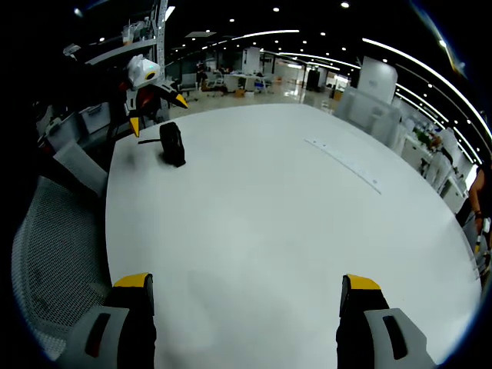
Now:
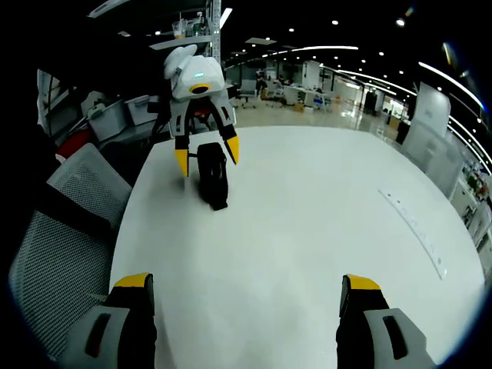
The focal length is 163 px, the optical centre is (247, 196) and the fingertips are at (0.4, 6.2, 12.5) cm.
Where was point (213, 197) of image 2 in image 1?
[174, 160]
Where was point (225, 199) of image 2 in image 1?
[183, 158]
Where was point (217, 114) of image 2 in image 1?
[166, 94]
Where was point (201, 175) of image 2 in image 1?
[164, 146]
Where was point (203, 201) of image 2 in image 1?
[167, 164]
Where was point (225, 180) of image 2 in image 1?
[182, 147]
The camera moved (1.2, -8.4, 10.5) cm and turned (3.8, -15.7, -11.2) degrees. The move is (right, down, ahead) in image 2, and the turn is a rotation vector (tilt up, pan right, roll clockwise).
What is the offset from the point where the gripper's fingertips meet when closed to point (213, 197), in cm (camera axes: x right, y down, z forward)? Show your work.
In image 1: (174, 160)
Lens distortion: too large to triangulate
Estimated depth ≈ 27.1 cm
Right of the camera ≈ -5.8 cm
Down from the camera ≈ 0.2 cm
Offset = (right, down, depth) − fingertips = (-5.8, 0.2, 27.1) − (0.4, 6.2, 12.5) = (-6.2, -6.0, 14.6) cm
Would closing now pinch that exact spot? no
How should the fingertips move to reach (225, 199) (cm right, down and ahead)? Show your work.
In image 1: (183, 158)
Lens distortion: too large to triangulate
Estimated depth ≈ 27.3 cm
Right of the camera = (x − centre x) × depth / focal length = (225 − 247) × 27.3 / 163 = -3.7 cm
Down from the camera = (y − centre y) × depth / focal length = (199 − 196) × 27.3 / 163 = 0.5 cm
Offset = (right, down, depth) − fingertips = (-3.7, 0.5, 27.3) − (0.4, 6.2, 12.5) = (-4.1, -5.7, 14.8) cm
Would closing now pinch that exact spot? no
